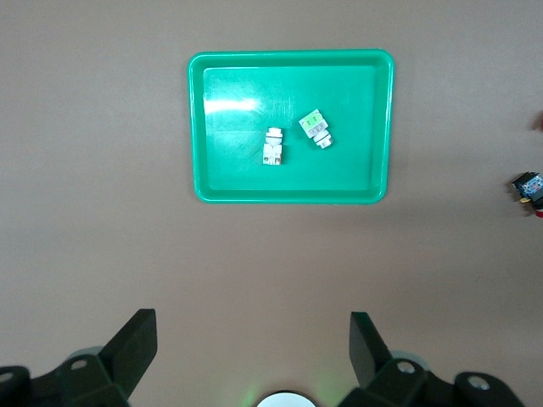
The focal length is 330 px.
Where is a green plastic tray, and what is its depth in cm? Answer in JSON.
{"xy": [243, 93], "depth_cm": 56.7}
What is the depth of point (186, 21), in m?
0.544
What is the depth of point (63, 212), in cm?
63.1
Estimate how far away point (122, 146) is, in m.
0.596
